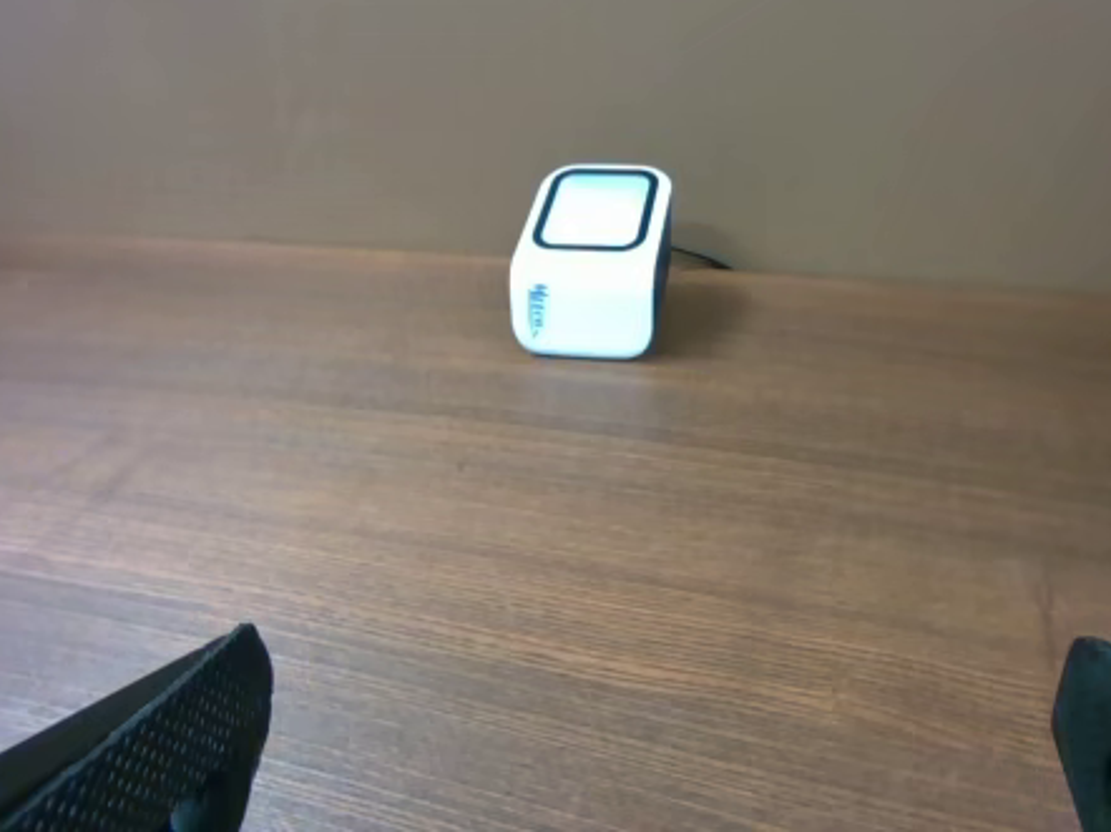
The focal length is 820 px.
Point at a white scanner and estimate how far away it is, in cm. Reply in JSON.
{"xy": [589, 252], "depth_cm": 49.1}
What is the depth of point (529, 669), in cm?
30.5
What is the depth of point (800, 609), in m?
0.328
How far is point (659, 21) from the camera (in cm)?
54.4
